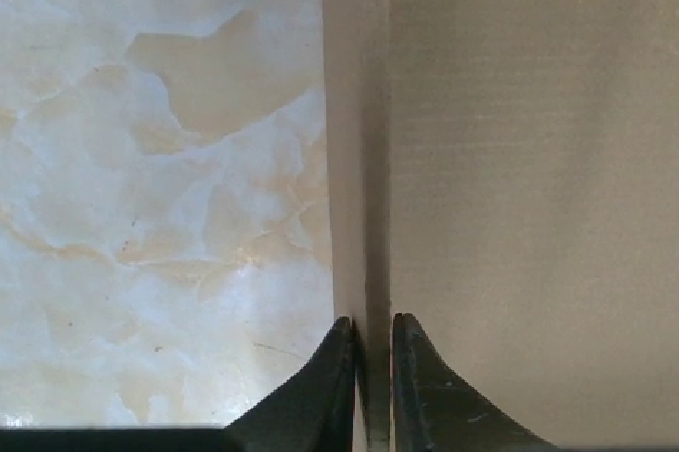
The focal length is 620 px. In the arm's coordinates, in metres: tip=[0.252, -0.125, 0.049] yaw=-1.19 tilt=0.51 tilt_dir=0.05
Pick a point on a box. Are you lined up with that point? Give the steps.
Box: at (652, 93)
Going straight down, the gripper lands at: (355, 267)
Error right in the picture ≈ 0.085 m
Error up in the picture ≈ 0.049 m
Picture right, in the arm's axes = (cos(yaw), sin(yaw)) = (cos(-1.19), sin(-1.19)) = (0.372, -0.928)
Picture up, in the arm's axes = (-sin(yaw), cos(yaw)) = (0.928, 0.372)
Move = error right · picture right + error up · picture up = 0.085 · (0.372, -0.928) + 0.049 · (0.928, 0.372) = (0.077, -0.061) m
Goal = tip + move = (0.252, -0.125) + (0.077, -0.061) = (0.329, -0.186) m
Length of the move = √(0.077² + (-0.061)²) = 0.098 m
Lined up (within 0.02 m)? 0.098 ≥ 0.02, so no
